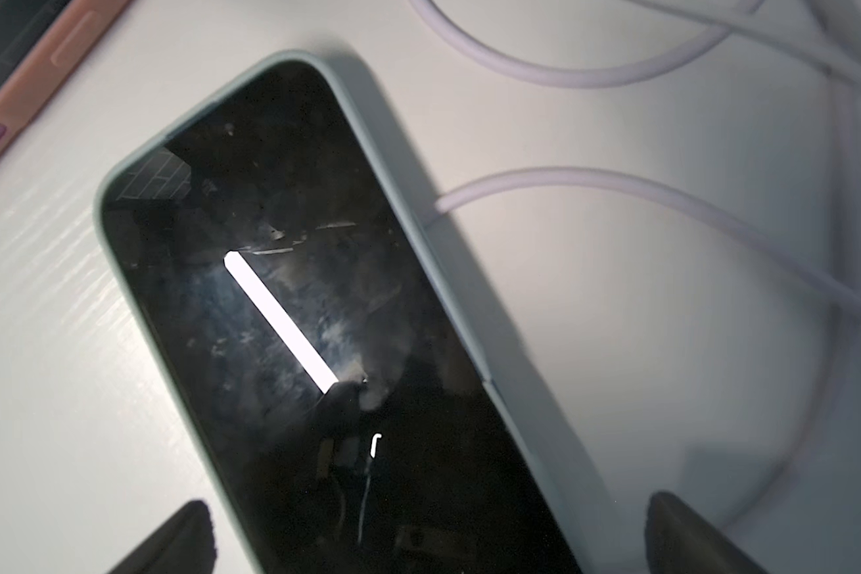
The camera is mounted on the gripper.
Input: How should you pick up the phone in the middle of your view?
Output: Grip it gently by its side edges and avoid pressing on the glass screen.
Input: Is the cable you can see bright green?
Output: No, it's a pale lilac-white.
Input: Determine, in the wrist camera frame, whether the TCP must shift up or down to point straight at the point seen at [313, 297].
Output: up
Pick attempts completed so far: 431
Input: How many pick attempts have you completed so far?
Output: 431 pick attempts
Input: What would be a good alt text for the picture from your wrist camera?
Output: A phone with a dark, smudged screen lies on a white surface beside a pale cable.
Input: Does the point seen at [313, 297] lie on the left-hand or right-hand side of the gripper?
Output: left
